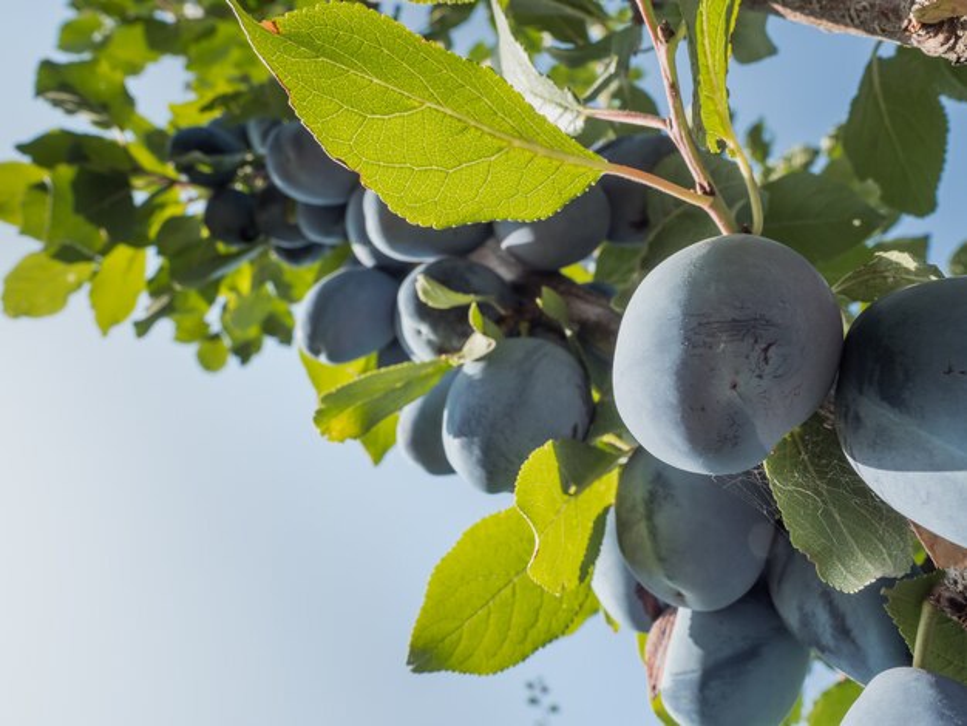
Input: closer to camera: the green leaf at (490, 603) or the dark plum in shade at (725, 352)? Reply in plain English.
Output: The dark plum in shade.
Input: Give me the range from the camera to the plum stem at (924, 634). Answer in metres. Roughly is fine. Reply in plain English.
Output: Maybe 0.23 m.
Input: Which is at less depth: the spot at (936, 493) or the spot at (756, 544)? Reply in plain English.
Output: The spot at (936, 493) is closest.
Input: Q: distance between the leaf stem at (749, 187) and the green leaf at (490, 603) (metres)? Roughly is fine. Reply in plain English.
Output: I get 0.11 m.
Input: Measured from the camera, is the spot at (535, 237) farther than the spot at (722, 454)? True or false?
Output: true
